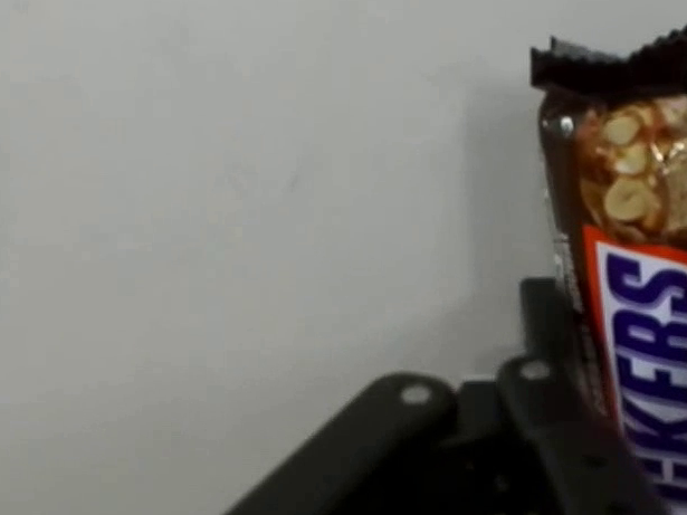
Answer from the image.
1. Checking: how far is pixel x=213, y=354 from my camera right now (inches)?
Approximately 6.9 inches.
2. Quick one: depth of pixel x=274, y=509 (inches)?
Approximately 3.8 inches.
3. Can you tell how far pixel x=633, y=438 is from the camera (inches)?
Approximately 5.7 inches.
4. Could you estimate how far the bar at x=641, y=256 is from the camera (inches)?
Approximately 5.5 inches.
